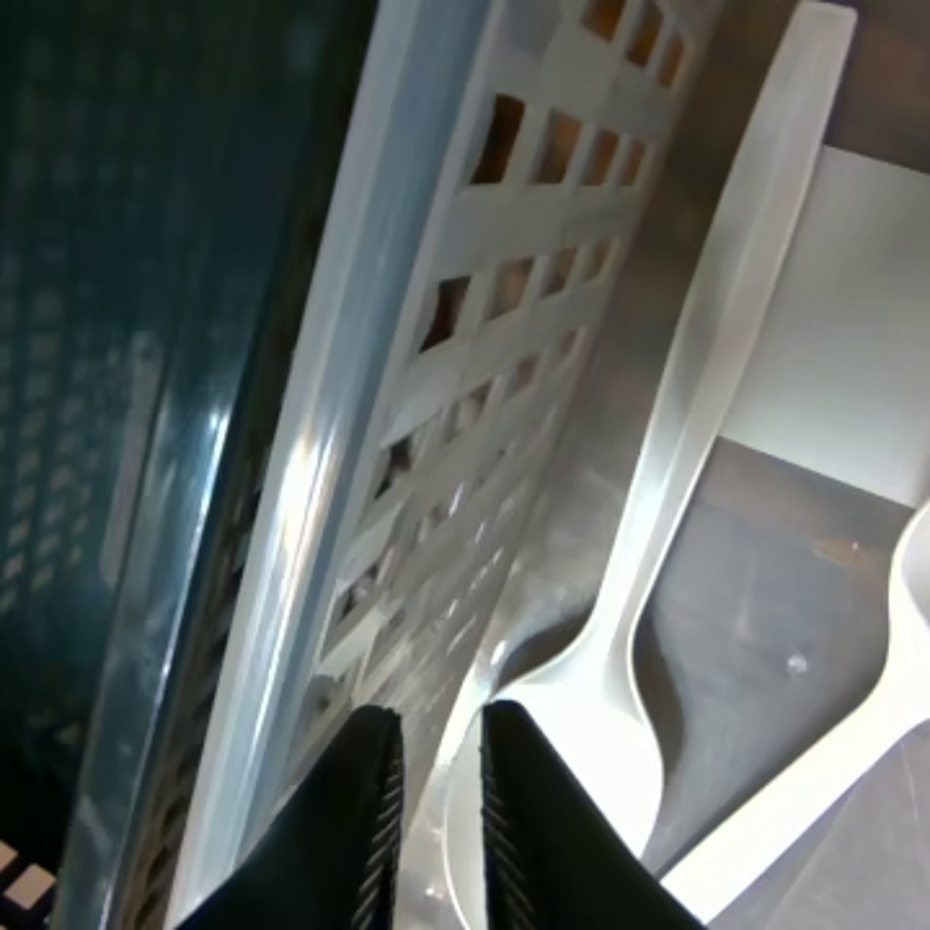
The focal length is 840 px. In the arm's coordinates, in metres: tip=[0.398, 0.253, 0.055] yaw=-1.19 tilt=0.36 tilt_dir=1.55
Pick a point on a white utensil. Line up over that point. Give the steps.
White utensil: pixel (579, 696)
Where the gripper would land: (539, 562)
Offset right in the picture ≈ 0.009 m
Offset up in the picture ≈ -0.025 m
Picture right, in the arm's axes = (cos(yaw), sin(yaw)) = (cos(-1.19), sin(-1.19)) = (0.372, -0.928)
Picture up, in the arm's axes = (-sin(yaw), cos(yaw)) = (0.928, 0.372)
Move = offset right * picture right + offset up * picture up = 0.009 * (0.372, -0.928) + (-0.025) * (0.928, 0.372) = (-0.020, -0.018) m
New position = tip + move = (0.398, 0.253) + (-0.020, -0.018) = (0.378, 0.235) m
Length of the move = sqrt((-0.020)^2 + (-0.018)^2) = 0.027 m
Lined up before the move (within 0.02 m)? 0.027 >= 0.02, so no
